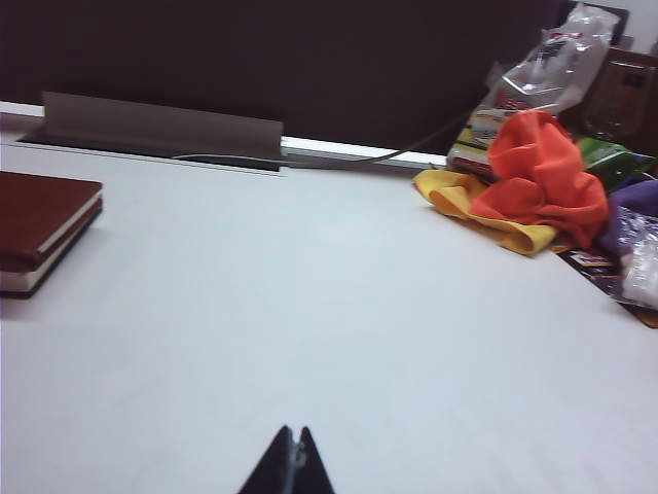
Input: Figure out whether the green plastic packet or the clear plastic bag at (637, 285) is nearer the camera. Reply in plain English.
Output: Pretty sure it's the clear plastic bag.
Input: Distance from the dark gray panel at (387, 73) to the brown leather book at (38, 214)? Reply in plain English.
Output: Roughly 55.2 centimeters.
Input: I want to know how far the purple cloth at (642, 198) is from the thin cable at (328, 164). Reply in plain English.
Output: Looks like 45.0 centimeters.
